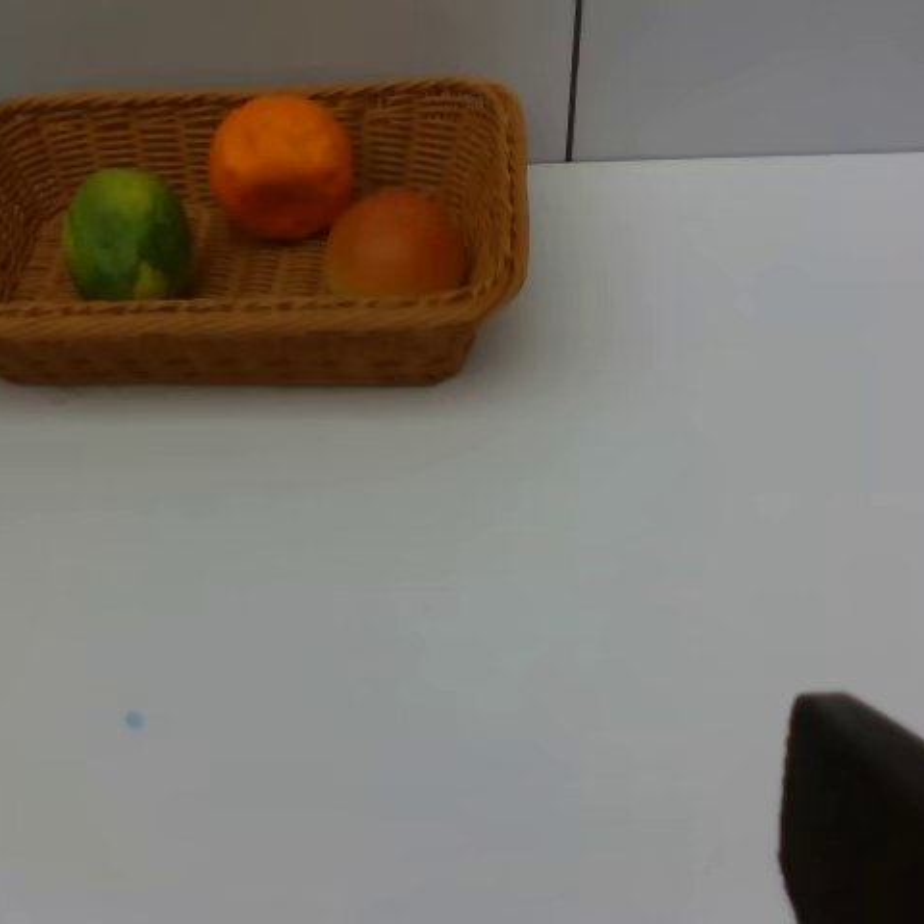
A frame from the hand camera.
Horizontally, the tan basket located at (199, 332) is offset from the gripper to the left.
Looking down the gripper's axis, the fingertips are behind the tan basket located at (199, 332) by 37.6 cm.
